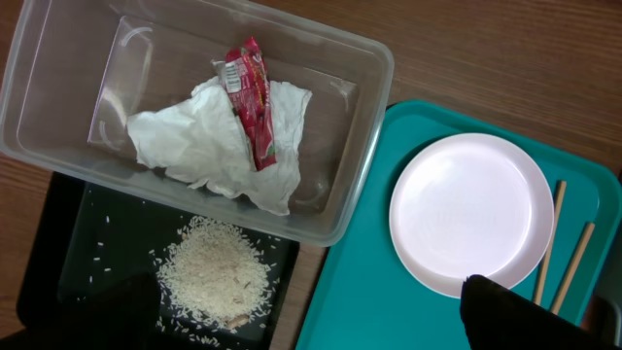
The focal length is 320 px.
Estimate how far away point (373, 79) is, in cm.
29.6
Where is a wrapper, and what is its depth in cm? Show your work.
Location: (251, 97)
Opposite edges: (235, 49), (273, 164)
Span in the image = √((273 − 235)² + (164 − 49)²) = 121 px
True span ≈ 13.2 cm
Depth = focal length × true span / span in the image = 320 × 13.2 / 121 = 34.9 cm
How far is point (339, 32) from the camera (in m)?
0.272
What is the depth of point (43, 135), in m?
0.301
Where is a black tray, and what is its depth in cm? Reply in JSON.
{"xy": [58, 233], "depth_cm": 35.5}
